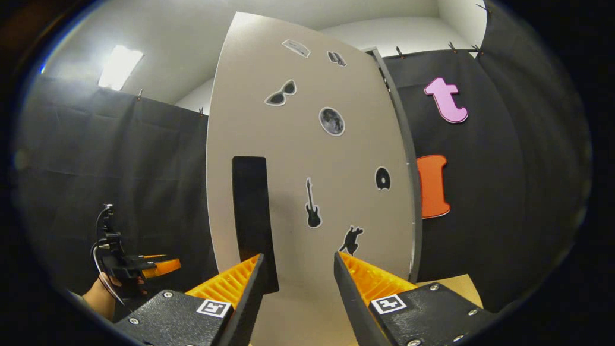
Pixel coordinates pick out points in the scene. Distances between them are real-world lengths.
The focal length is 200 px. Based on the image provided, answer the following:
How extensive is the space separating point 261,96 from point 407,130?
26.9cm

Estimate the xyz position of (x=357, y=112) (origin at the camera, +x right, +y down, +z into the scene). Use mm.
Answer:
(75, -102, 262)

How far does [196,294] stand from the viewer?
0.230 ft

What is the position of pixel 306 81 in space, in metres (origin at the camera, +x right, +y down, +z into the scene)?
(0.000, -0.134, 0.221)

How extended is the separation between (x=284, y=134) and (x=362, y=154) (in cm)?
11.6

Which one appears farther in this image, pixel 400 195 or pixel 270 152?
pixel 400 195

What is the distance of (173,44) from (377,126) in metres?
2.31

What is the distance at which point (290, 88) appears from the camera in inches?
8.07

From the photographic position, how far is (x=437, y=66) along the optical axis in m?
0.57

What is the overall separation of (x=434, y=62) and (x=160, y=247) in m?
1.69

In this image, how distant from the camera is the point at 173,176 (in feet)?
2.76

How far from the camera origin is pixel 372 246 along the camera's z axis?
233 millimetres

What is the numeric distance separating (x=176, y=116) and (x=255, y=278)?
1160 mm

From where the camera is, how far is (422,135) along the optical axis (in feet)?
2.07

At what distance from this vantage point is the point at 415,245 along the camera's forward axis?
281mm

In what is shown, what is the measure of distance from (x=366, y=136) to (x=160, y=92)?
3039mm

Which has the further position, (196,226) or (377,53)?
(196,226)

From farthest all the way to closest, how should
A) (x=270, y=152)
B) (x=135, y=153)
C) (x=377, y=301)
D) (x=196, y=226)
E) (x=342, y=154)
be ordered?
(x=196, y=226) > (x=135, y=153) > (x=342, y=154) > (x=270, y=152) > (x=377, y=301)

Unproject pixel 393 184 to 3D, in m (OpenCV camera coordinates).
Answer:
(0.134, 0.021, 0.277)

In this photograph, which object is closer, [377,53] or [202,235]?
[377,53]

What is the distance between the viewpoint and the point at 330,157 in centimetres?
21.8

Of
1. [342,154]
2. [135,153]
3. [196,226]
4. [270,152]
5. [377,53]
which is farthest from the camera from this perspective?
[196,226]

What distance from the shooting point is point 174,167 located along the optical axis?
852 mm
